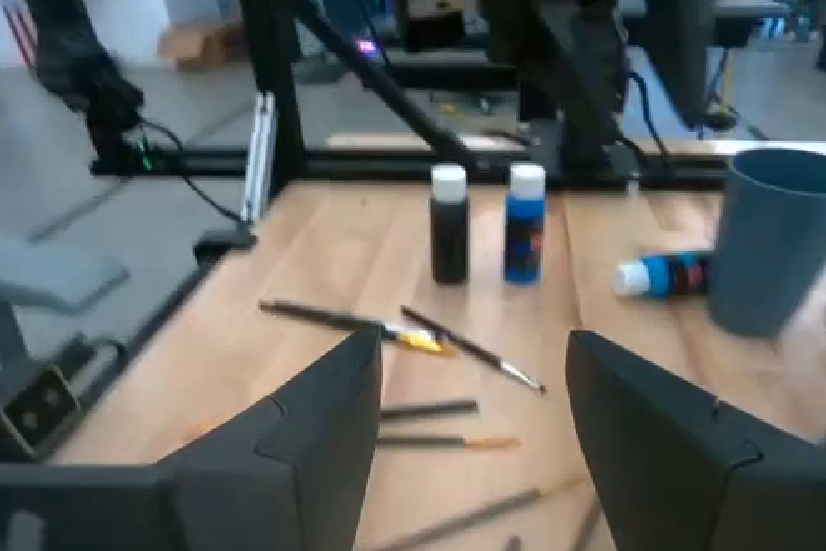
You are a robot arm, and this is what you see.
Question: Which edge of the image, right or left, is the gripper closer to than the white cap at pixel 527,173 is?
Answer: left

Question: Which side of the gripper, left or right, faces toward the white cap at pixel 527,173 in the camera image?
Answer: right

